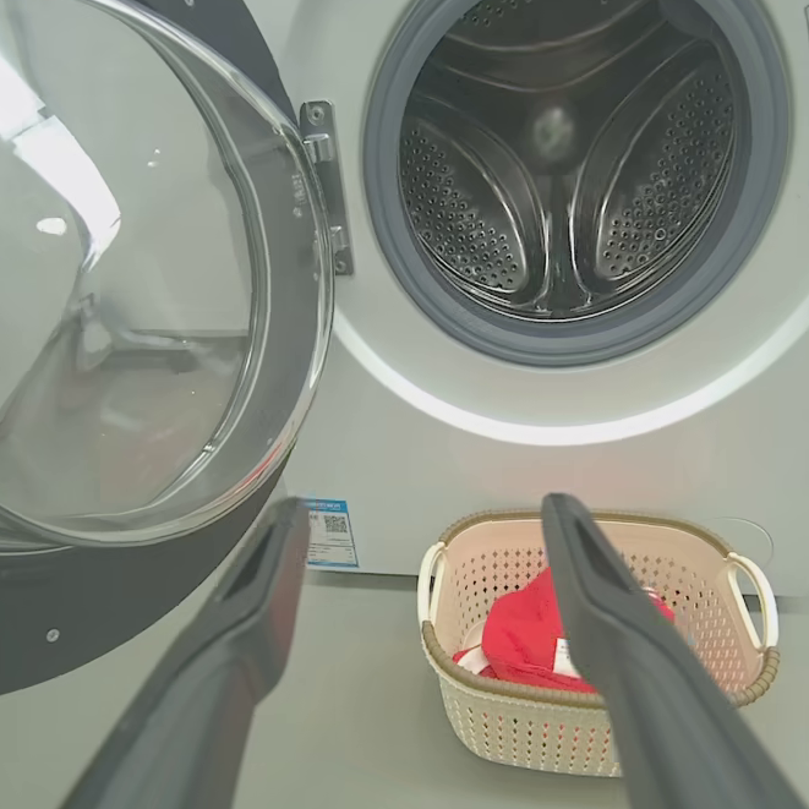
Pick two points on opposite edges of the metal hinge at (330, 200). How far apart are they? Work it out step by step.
Real span ≈ 14.4 cm
Edge pixels: (314, 102), (343, 274)
Span in pixels = sqrt((343 - 314)^2 + (274 - 102)^2) = 174 px
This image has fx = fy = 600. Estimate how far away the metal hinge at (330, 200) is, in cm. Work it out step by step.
Depth = focal length * real span / span in pixels = 600 * 14.4 / 174 = 49.7 cm
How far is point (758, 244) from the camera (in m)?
0.510
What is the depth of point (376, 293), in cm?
57.7
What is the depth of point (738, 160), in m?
0.475
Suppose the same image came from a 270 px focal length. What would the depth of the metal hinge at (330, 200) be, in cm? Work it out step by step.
Depth = focal length * real span / span in pixels = 270 * 14.4 / 174 = 22.3 cm
